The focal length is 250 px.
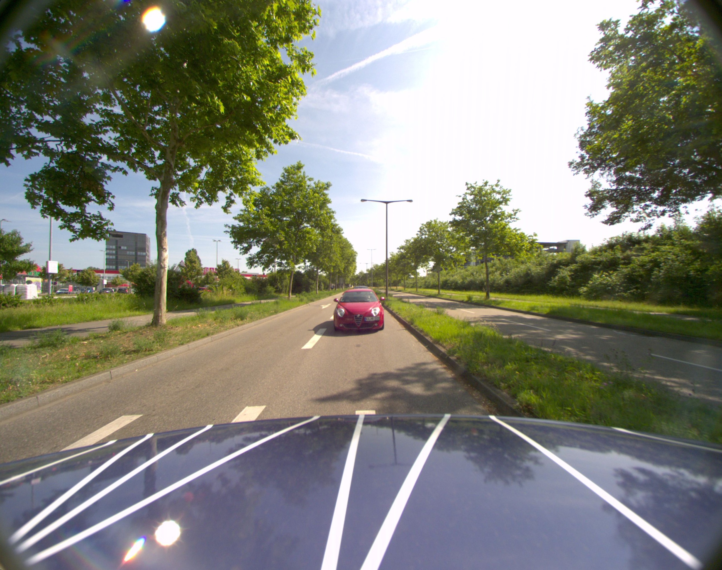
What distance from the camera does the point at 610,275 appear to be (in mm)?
24833

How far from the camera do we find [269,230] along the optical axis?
59.4 ft

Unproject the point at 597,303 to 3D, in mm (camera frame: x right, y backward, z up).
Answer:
(19174, -20667, -1276)

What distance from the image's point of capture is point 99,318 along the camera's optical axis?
12153mm

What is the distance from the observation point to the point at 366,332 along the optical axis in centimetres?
905

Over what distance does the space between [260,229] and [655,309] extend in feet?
84.3

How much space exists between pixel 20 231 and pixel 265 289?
947 inches

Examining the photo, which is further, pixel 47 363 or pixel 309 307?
pixel 309 307

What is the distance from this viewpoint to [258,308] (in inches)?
646

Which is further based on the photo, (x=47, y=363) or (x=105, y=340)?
(x=105, y=340)

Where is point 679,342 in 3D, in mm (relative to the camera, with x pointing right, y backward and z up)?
(9588, -7657, -1655)

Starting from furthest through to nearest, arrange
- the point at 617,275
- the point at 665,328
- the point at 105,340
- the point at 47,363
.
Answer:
the point at 617,275 > the point at 665,328 > the point at 105,340 > the point at 47,363

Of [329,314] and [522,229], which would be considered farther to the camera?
[522,229]

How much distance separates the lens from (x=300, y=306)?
62.3ft

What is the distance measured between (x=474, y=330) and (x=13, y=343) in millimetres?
14366

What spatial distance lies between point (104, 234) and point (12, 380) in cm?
762

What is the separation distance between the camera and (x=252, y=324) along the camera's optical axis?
10731mm

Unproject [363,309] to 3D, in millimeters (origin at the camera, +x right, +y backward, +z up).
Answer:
(28, -8482, -711)

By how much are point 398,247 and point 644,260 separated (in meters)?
36.1

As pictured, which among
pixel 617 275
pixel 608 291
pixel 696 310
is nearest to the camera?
pixel 696 310

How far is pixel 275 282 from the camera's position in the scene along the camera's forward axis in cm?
4060

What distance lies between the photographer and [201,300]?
2118 cm

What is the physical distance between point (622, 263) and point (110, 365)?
3677 cm
